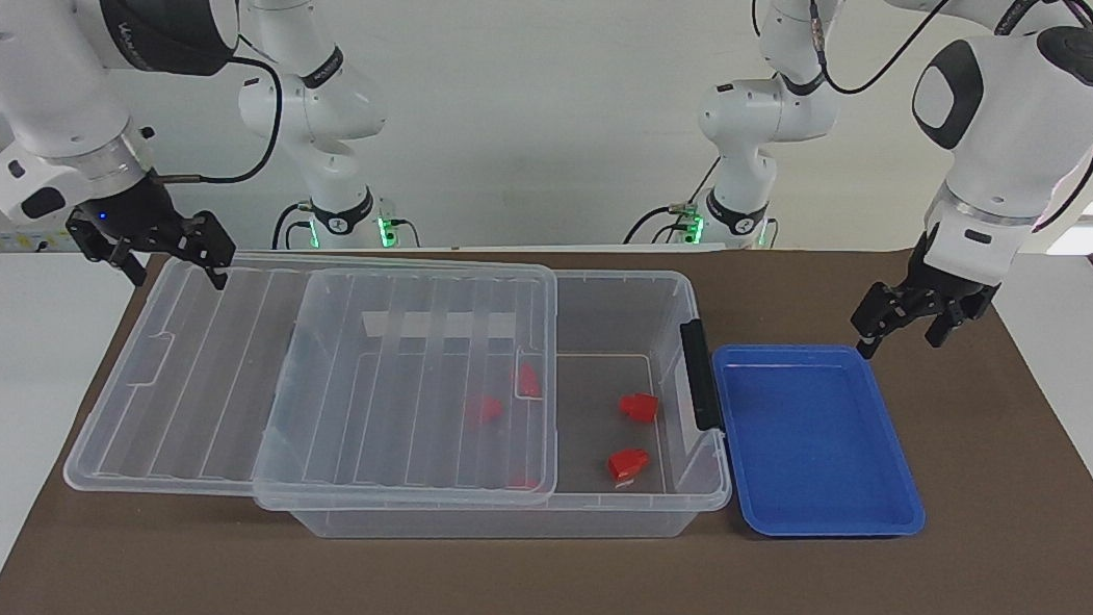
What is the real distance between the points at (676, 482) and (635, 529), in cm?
9.9
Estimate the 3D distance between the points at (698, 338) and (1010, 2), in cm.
49.1
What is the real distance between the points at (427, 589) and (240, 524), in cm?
29.0
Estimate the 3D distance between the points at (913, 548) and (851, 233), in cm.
143.8
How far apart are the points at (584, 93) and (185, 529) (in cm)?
135.6
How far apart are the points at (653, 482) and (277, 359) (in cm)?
56.7
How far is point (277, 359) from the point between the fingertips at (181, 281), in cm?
16.5
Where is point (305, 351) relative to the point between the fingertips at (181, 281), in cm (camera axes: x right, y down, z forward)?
8.7, 7.4, 14.7
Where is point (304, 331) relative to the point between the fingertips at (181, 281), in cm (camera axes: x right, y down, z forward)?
7.9, 4.6, 16.5
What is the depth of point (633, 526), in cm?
92.3
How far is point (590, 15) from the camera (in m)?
1.493
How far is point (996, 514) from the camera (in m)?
0.946
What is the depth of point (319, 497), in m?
0.749
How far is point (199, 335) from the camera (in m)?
0.881
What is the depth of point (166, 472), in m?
0.759
